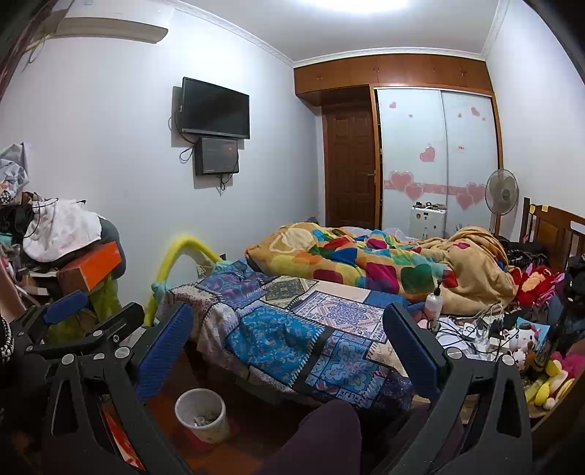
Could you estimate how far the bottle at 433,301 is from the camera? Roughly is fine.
Somewhere near 0.7 meters.
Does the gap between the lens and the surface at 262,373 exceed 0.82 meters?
nope
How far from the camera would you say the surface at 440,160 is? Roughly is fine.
The camera is 1.9 meters from the surface at 440,160.
